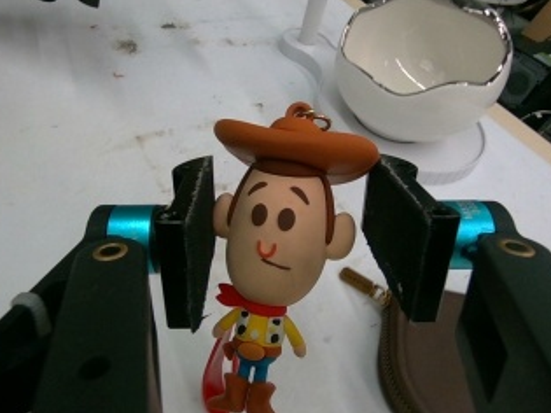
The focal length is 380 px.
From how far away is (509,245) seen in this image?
0.246 ft

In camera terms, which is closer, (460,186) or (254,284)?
(254,284)

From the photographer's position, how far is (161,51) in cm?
39.1

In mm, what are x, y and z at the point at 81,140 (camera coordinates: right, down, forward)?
(-151, -51, 288)

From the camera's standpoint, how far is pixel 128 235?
0.081m

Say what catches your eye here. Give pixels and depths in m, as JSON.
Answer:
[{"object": "bowl", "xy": [418, 67], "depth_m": 0.365}]

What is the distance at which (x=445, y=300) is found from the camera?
8.77 inches

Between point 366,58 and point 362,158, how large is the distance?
0.301m

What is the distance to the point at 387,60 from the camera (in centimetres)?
36.8

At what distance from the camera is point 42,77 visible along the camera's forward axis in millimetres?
328

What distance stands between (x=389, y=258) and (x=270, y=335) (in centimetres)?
3.7

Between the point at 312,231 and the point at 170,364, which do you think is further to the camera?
the point at 170,364

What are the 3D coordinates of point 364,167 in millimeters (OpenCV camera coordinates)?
(23, -10, 99)

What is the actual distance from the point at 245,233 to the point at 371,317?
0.167 meters

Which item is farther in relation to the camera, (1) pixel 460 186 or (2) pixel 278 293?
(1) pixel 460 186

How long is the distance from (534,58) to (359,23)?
137.0cm

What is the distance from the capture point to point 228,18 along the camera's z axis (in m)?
0.467

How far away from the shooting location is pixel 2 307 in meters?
0.198
